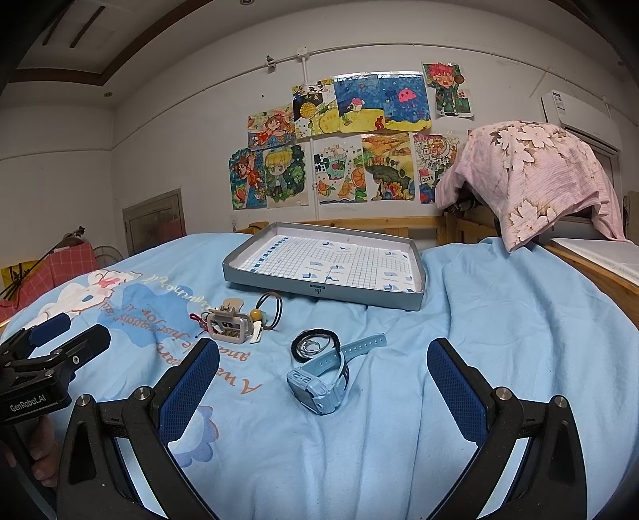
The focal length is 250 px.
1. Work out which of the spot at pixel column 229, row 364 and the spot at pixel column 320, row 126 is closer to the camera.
spot at pixel column 229, row 364
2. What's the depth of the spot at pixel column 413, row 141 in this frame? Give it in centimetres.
106.7
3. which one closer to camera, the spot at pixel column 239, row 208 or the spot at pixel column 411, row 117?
spot at pixel column 411, row 117
